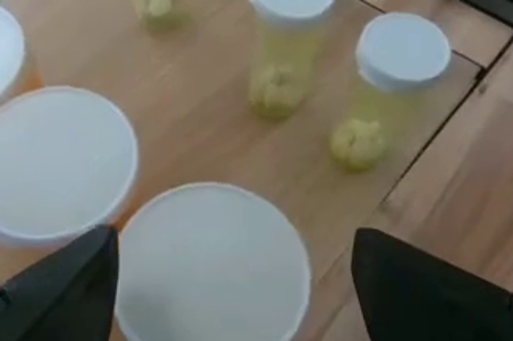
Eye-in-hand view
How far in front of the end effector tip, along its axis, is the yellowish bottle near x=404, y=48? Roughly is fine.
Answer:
Approx. 56 millimetres.
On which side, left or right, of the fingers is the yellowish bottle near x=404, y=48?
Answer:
Right, no doubt.
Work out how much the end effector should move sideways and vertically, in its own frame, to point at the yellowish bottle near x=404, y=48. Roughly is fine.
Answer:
The sideways and vertical offset from the gripper's axis to the yellowish bottle near x=404, y=48 is 50 millimetres right and 36 millimetres up.
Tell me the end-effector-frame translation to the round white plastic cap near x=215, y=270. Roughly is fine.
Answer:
I'd say 7 millimetres left, 4 millimetres down and 0 millimetres forward.
